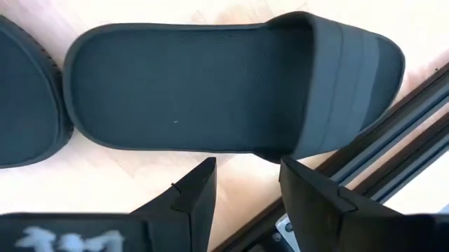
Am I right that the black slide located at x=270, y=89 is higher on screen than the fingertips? Yes.
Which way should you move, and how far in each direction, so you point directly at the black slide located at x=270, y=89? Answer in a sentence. Pointing the fingers straight at the black slide located at x=270, y=89 calls for a shift of 2.5 centimeters right and 2.0 centimeters up.
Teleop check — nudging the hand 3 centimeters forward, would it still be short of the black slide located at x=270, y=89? yes
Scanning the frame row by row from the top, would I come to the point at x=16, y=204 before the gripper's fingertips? No.
